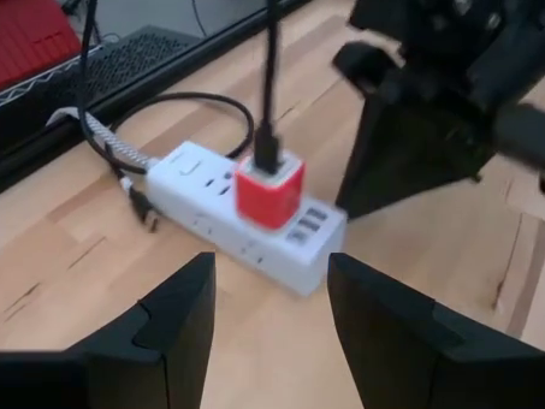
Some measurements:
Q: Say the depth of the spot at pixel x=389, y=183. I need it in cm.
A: About 24.0 cm.
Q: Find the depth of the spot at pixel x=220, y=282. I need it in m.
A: About 0.251 m.
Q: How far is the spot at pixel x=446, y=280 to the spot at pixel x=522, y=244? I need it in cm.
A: About 6.7 cm.
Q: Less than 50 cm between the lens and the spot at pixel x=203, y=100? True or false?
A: True.
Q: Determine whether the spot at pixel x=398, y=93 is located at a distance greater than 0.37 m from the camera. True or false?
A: False.
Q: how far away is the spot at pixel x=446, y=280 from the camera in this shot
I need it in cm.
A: About 25.8 cm.
